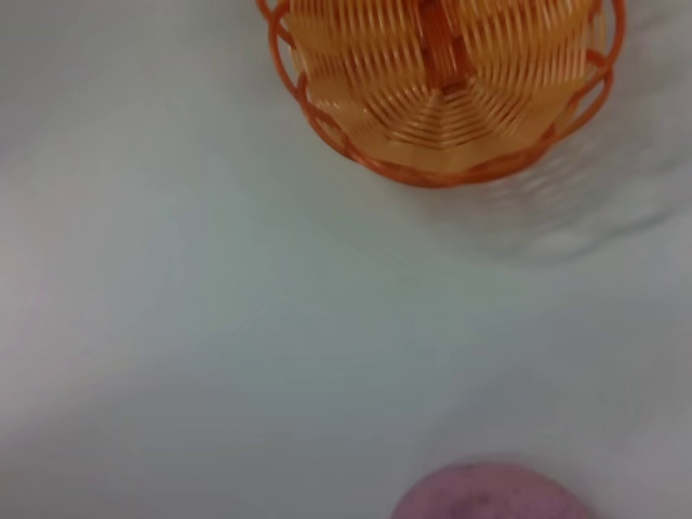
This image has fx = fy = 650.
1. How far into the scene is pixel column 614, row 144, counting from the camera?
About 24.4 cm.
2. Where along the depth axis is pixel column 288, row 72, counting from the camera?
About 27.6 cm.
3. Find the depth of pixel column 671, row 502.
About 21.0 cm.
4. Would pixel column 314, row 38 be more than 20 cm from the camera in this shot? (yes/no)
Yes.
